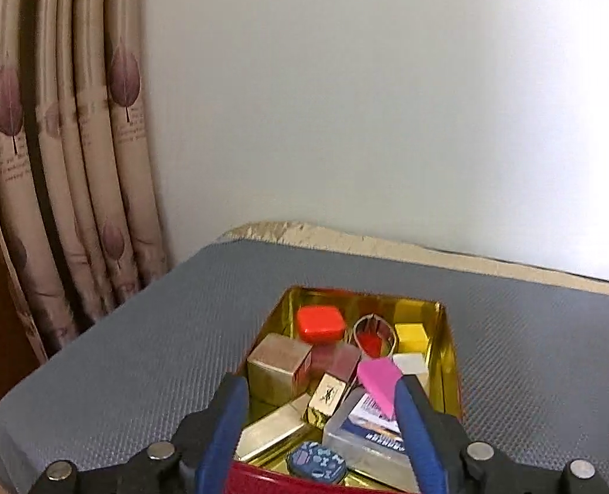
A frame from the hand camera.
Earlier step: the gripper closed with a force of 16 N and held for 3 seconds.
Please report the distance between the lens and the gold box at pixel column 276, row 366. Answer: Looks like 28.9 centimetres.
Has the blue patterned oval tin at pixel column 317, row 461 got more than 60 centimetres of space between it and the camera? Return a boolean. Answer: False
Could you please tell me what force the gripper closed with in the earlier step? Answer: The gripper closed with a force of 16 N.
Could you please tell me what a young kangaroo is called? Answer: A young kangaroo is called a joey.
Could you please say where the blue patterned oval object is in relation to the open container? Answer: The blue patterned oval object is inside the open container.
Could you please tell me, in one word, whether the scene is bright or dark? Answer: Bright
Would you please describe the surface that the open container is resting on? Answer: The open container is resting on a grey, textured surface.
